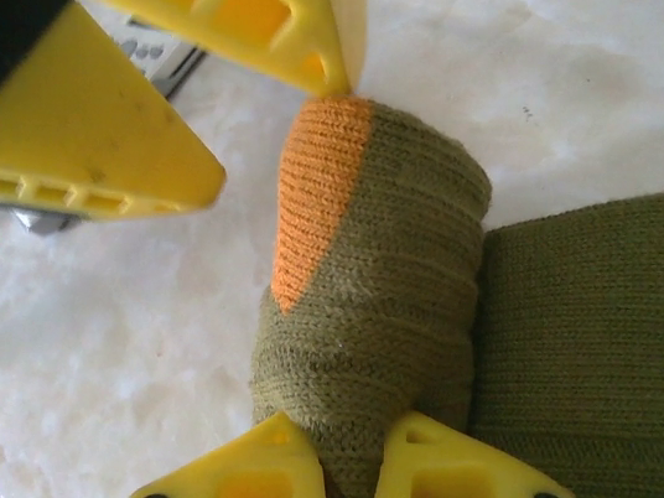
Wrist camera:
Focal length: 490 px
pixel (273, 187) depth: 174 mm
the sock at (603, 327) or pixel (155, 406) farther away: Pixel (155, 406)
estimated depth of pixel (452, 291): 88 mm
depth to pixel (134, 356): 166 mm
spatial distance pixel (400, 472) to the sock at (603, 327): 55 mm
